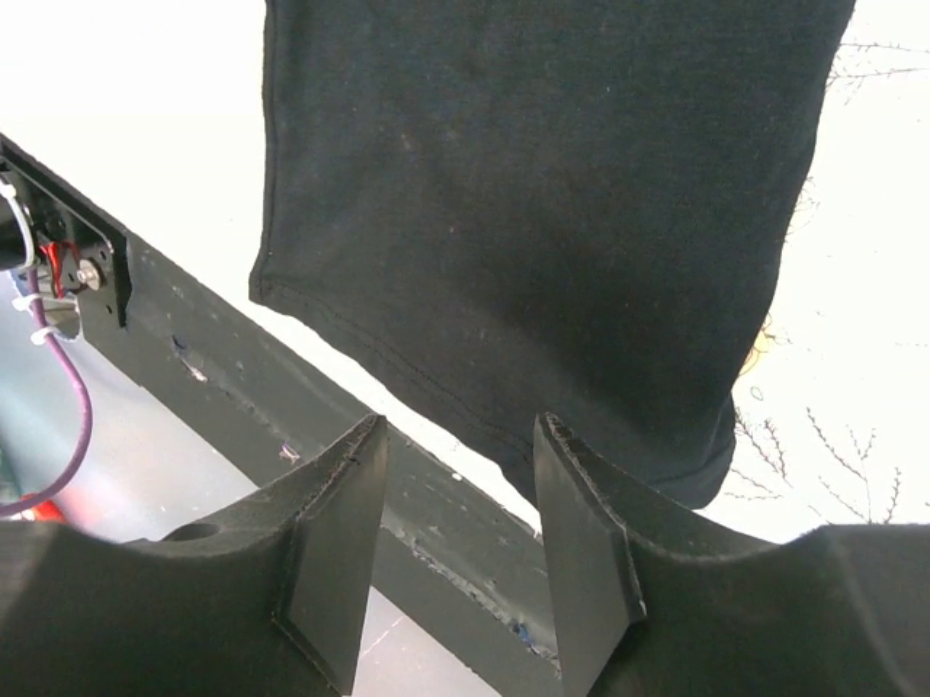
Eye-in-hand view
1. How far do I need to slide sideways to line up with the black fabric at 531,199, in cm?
Maybe 2.1 centimetres to the right.
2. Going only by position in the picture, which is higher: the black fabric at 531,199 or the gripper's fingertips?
The black fabric at 531,199 is higher in the picture.
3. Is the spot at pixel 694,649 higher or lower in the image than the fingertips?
In the image, the spot at pixel 694,649 appears lower than the fingertips.
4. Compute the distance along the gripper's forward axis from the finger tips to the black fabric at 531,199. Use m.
The black fabric at 531,199: 0.070 metres.
